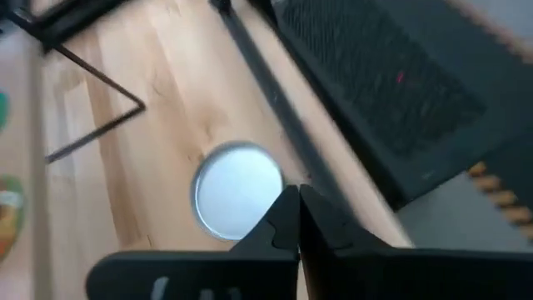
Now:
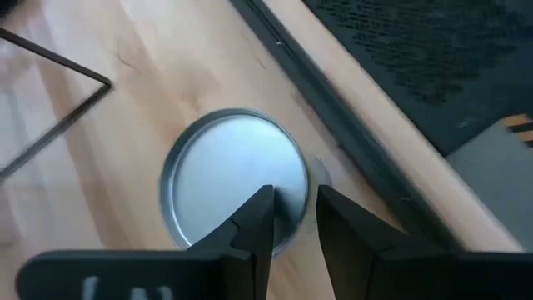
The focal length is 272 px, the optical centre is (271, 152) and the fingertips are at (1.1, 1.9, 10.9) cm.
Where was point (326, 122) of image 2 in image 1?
[303, 158]
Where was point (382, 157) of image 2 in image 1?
[335, 188]
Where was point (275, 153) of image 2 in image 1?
[266, 179]
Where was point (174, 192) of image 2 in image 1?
[198, 200]
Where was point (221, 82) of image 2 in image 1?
[230, 118]
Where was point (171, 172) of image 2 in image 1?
[196, 185]
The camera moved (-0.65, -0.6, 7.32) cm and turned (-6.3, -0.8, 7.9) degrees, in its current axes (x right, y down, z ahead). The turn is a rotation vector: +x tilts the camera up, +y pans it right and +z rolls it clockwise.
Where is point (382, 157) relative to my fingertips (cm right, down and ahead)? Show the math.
In image 1: (335, 188)
Lens distortion: small
Without the rotation = (335, 188) rotated by (6.3, 0.8, -7.9) degrees = (341, 149)
Parallax in x = 341 - 382 = -41 px
Pixels from centre = 341 - 271 = 70 px
Depth = (focal length × move right - pixels from centre × move ahead) / parallax = (272 × (-0.65) - 70 × 7.32) / (-41) = (-176.8 - 512.4) / (-41) = -689.2 / (-41) = 16.8 cm
Right of the camera = (x - centre x) × depth / focal length = (382 - 271) × 16.8 / 272 = 6.9 cm
Down from the camera = (y - centre y) × depth / focal length = (157 - 152) × 16.8 / 272 = 0.3 cm
Offset = (right, down, depth) - fingertips = (6.9, 0.3, 16.8) - (1.1, 1.9, 10.9) = (5.8, -1.6, 5.9) cm
If I closed now, would that point be between the fingertips? no
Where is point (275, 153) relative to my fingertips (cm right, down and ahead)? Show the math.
In image 1: (266, 179)
Lens distortion: small
Without the rotation = (266, 179) rotated by (6.3, 0.8, -7.9) degrees = (271, 149)
Parallax in x = 271 - 275 = -4 px, too small to triangulate
Depth by eye ≈ 11.2 cm
Right of the camera = (x - centre x) × depth / focal length = (275 - 271) × 11.2 / 272 = 0.2 cm
Down from the camera = (y - centre y) × depth / focal length = (153 - 152) × 11.2 / 272 = 0.0 cm
Offset = (right, down, depth) - fingertips = (0.2, 0.0, 11.2) - (1.1, 1.9, 10.9) = (-0.9, -1.9, 0.3) cm
If I closed now, would that point be between the fingertips? maybe
